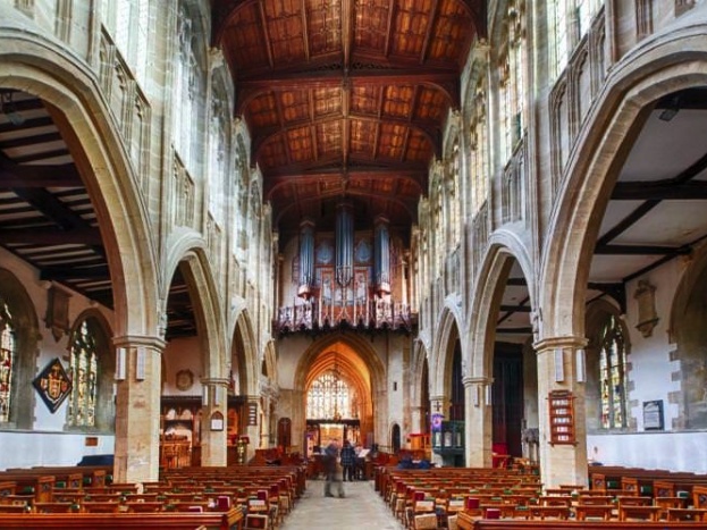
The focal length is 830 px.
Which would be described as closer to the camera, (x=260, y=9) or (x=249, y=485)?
(x=249, y=485)

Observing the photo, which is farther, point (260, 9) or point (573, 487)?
point (260, 9)

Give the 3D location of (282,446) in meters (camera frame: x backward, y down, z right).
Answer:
(-35.11, 7.72, -3.04)

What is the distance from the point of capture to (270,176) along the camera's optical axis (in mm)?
30440

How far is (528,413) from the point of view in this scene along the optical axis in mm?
29571

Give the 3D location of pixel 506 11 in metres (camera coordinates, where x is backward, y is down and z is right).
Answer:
(-18.12, -5.53, 3.35)

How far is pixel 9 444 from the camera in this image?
54.8 ft

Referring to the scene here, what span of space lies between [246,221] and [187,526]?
1959cm

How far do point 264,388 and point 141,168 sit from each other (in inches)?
736

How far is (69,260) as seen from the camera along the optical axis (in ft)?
60.1

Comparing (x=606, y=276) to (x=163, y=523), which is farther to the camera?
(x=606, y=276)

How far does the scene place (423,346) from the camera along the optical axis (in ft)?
104

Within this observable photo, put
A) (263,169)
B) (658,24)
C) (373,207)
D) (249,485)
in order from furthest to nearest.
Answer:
1. (373,207)
2. (263,169)
3. (249,485)
4. (658,24)

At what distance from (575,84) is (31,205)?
32.5ft

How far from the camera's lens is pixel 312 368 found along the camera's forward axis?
42.9 metres

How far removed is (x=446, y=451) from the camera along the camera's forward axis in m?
23.7

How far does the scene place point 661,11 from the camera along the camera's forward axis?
9518 mm

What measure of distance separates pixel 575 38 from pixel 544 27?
1904 millimetres

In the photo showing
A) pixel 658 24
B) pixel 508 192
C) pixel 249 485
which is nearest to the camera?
pixel 658 24

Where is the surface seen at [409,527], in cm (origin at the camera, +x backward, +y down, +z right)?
(-1290, 408, 87)

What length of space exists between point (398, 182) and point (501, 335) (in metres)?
7.58

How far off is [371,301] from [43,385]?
18146mm

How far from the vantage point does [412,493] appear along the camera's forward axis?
1264cm
